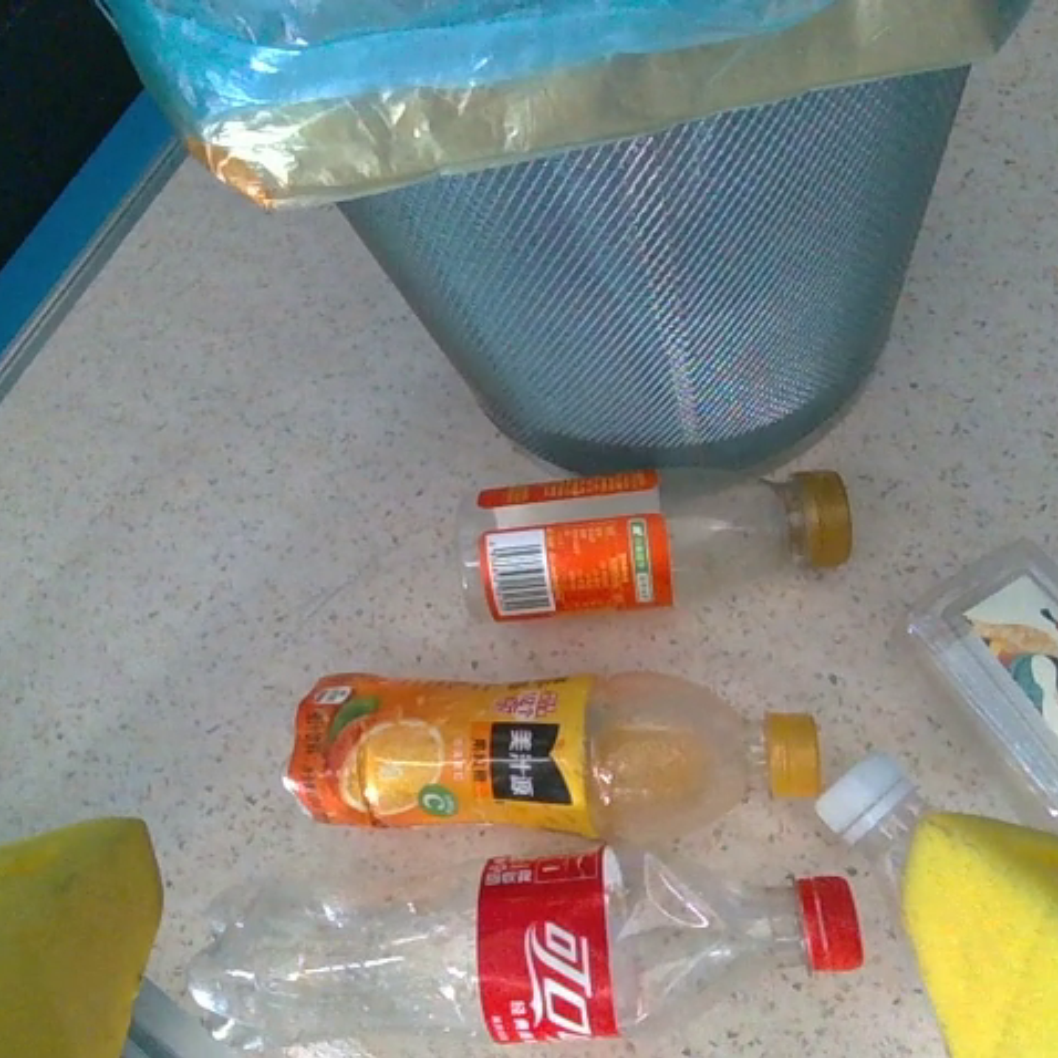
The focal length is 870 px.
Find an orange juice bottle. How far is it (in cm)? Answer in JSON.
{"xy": [636, 753], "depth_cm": 31.0}
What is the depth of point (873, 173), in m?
0.238
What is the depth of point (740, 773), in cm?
32.3
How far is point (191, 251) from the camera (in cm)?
56.2
